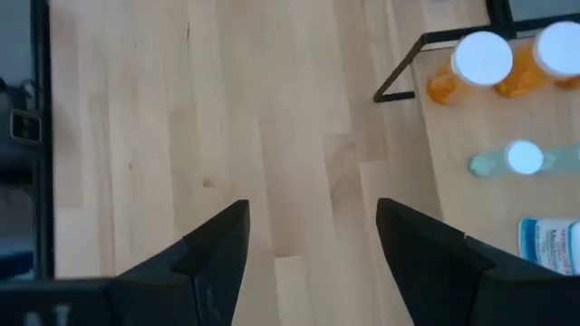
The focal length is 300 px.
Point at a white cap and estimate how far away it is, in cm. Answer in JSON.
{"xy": [482, 59], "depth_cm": 23.4}
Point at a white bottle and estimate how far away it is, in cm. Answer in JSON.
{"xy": [548, 235], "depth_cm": 24.5}
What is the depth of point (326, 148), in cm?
44.6
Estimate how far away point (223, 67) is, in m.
0.468
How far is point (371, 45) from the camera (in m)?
0.462
